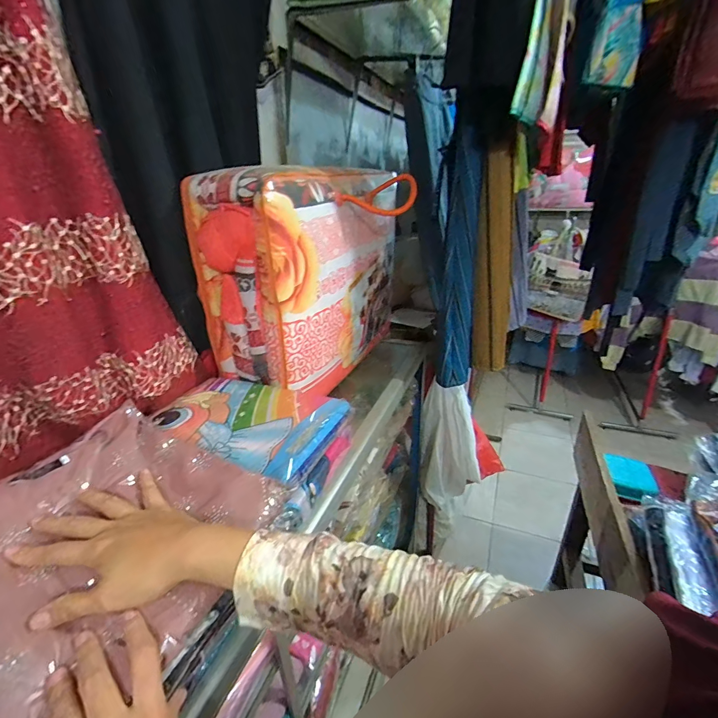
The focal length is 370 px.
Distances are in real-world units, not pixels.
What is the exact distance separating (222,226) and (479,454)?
0.94m

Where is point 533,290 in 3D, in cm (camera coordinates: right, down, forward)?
(99.2, -38.9, 209.3)

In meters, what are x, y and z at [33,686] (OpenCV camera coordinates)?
(-0.239, 0.241, 0.272)

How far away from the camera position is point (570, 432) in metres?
2.42

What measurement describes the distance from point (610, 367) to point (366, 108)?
84.59 inches

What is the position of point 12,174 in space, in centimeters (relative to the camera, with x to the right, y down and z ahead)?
(-37.8, -20.1, 40.2)

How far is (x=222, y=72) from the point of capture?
26.01 inches

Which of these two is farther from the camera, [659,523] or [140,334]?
[659,523]

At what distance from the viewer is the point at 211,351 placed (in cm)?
71.8

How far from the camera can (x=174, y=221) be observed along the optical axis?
23.76 inches

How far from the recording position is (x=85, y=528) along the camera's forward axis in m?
0.35

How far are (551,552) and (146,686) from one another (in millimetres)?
1838

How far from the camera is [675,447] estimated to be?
212.0cm

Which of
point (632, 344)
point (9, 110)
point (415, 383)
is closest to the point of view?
point (9, 110)

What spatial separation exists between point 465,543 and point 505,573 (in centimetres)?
21.7

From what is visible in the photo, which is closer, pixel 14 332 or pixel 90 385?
pixel 14 332

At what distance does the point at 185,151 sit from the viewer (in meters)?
0.62

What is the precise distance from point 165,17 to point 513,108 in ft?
1.79

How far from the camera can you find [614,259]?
0.72 meters

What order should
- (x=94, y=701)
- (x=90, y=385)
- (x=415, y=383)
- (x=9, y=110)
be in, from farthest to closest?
(x=415, y=383) > (x=90, y=385) > (x=9, y=110) > (x=94, y=701)

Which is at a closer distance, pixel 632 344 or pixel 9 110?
pixel 9 110

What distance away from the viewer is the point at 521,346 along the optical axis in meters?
2.56

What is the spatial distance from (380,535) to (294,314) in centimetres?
84.1
